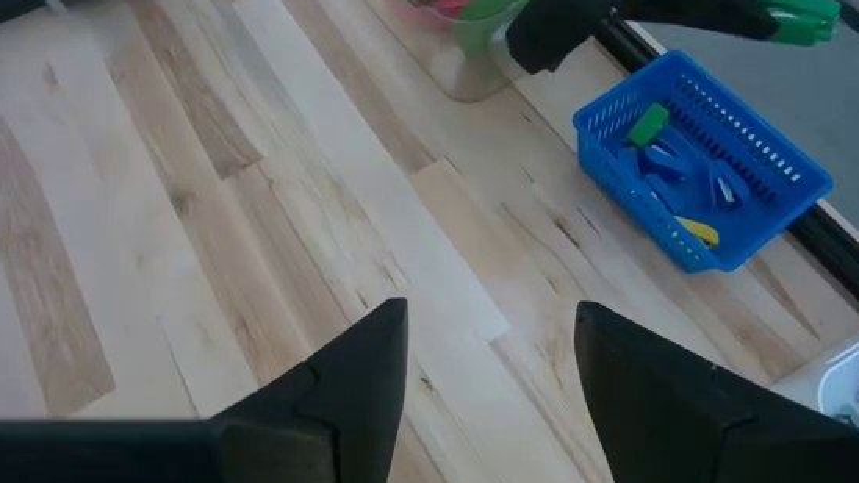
Please find the distance between the basket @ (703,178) and the gripper's fingertips. Measure in centimeters. A rough figure will do. 36 cm
